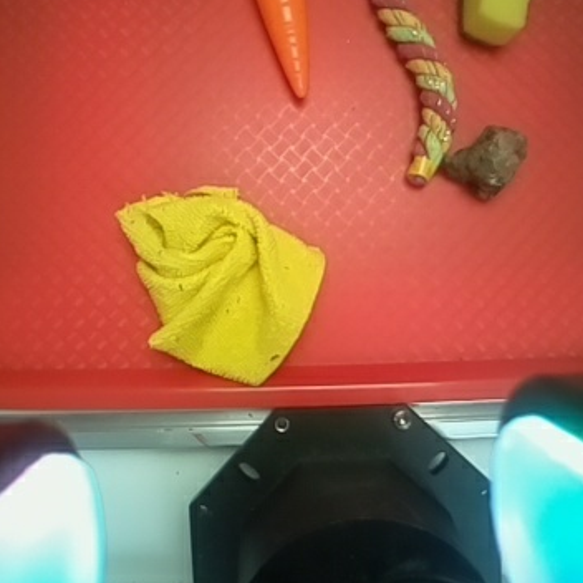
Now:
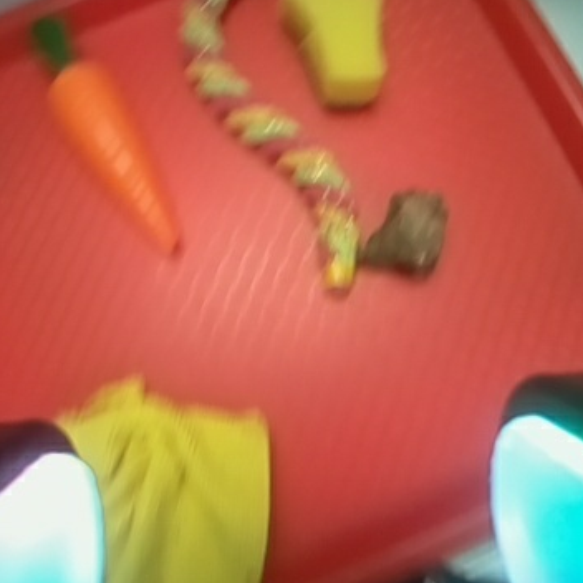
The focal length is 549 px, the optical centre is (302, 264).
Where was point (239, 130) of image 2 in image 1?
[387, 23]
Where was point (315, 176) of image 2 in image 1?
[435, 85]
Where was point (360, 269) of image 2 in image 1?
[440, 172]
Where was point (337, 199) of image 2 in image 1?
[443, 112]
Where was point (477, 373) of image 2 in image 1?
[493, 287]
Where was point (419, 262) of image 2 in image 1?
[490, 182]
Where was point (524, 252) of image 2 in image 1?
[567, 212]
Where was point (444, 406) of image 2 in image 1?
[458, 300]
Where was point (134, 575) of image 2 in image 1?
[190, 324]
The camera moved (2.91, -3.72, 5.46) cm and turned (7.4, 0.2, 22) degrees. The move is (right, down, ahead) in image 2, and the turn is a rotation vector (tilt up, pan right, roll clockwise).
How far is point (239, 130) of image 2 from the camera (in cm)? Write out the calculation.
Match in image 1: (387, 23)
Lens distortion: small
Without the rotation = (387, 23) rotated by (-7.4, -0.2, -22) degrees = (302, 89)
Disparity in x = 302 - 239 = 63 px
Pixels from centre = 302 - 302 = 0 px
Depth = (focal length × move right - pixels from centre × move ahead) / disparity = (549 × 2.91 - 0 × 5.46) / 63 = (1597.59 - 0) / 63 = 1597.59 / 63 = 25.4 cm
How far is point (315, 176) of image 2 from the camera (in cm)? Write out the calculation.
Match in image 1: (435, 85)
Lens distortion: small
Without the rotation = (435, 85) rotated by (-7.4, -0.2, -22) degrees = (367, 125)
Disparity in x = 367 - 315 = 52 px
Pixels from centre = 367 - 302 = 65 px
Depth = (focal length × move right - pixels from centre × move ahead) / disparity = (549 × 2.91 - 65 × 5.46) / 52 = (1597.59 - 354.9) / 52 = 1242.69 / 52 = 23.9 cm
